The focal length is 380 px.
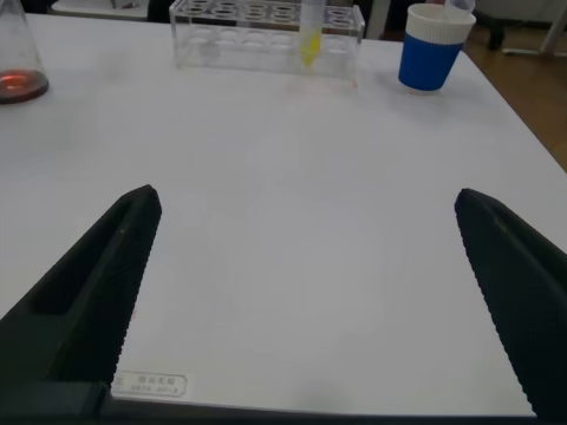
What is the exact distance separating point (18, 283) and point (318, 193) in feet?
0.768

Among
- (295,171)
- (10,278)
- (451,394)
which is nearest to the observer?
(451,394)

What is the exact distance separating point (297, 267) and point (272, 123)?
199 mm

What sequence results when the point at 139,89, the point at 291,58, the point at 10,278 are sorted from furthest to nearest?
1. the point at 291,58
2. the point at 139,89
3. the point at 10,278

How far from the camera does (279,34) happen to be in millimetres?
611

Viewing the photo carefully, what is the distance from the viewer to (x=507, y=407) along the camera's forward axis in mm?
213

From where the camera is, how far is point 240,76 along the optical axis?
500 mm

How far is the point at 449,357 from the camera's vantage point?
0.233m

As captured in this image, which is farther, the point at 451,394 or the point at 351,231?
the point at 351,231

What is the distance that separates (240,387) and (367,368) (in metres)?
0.075

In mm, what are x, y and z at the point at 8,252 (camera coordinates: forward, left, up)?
(268, 195, -28)

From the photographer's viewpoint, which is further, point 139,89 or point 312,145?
point 139,89

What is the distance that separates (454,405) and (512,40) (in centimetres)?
349.7

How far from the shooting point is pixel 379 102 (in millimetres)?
472

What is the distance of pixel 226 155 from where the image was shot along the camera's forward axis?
0.371 metres

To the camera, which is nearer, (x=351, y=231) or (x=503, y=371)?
(x=503, y=371)

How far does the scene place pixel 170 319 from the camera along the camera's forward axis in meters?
0.238

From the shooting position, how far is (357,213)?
1.060 feet

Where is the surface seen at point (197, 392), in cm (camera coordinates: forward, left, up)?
(20.7, 4.7, -9.8)

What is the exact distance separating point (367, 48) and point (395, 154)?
28.7 centimetres

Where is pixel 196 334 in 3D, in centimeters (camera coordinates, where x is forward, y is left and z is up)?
(23.2, 5.3, -7.4)

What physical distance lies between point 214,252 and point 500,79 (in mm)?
2631

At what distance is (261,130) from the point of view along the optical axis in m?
0.408
